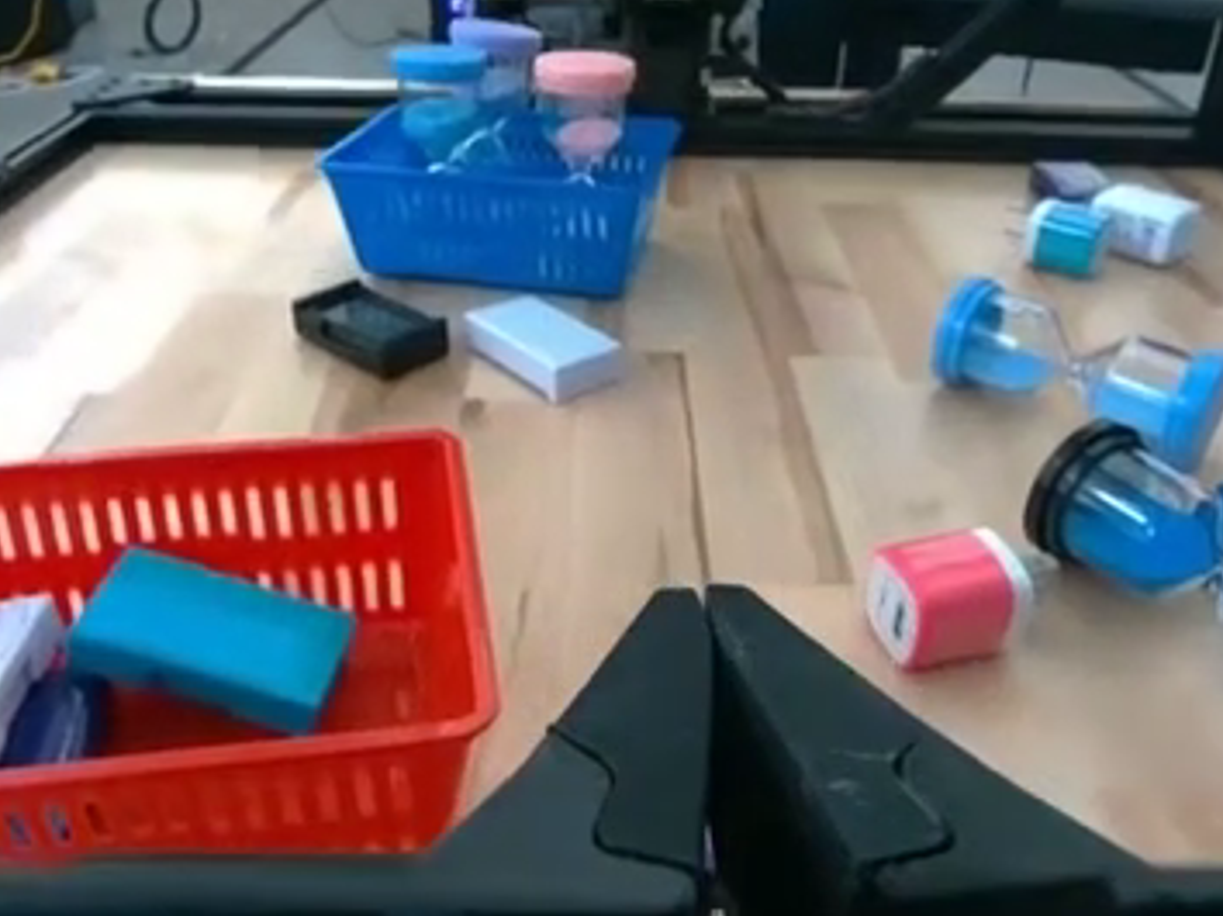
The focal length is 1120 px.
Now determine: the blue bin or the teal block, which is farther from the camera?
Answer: That would be the blue bin.
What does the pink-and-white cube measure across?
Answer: About 44 mm, judging by the image.
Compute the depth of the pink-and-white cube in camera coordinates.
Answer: 294 mm, roughly.
